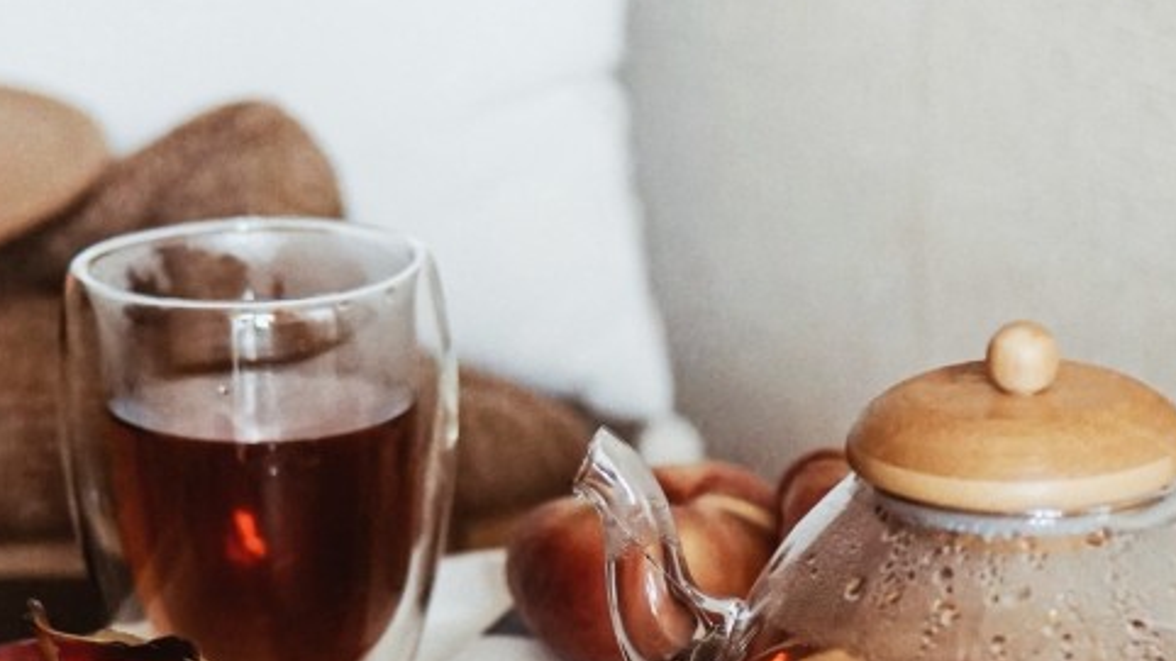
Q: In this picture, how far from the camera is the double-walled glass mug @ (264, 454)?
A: Roughly 0.859 m.
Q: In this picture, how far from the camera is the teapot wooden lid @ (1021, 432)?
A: Roughly 0.714 m.
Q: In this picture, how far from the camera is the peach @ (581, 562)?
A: Roughly 0.910 m.
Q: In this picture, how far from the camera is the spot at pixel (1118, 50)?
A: Roughly 1.084 m.
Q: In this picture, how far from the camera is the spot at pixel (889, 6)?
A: Roughly 1.204 m.
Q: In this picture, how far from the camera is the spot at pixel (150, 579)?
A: Roughly 0.880 m.
